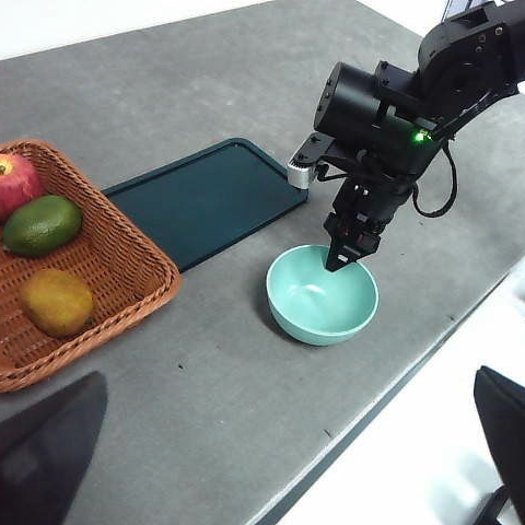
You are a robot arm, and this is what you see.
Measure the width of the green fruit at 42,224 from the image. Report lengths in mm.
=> That'd be about 56 mm.
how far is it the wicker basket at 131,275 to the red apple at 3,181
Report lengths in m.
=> Estimated: 0.164 m.
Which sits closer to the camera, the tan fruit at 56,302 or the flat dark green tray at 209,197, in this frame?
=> the tan fruit
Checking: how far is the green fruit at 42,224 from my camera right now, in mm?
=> About 516 mm from the camera.
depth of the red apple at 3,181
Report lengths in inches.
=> 20.5 in from the camera.
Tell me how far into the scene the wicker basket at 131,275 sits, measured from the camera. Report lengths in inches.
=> Depth: 20.8 in.
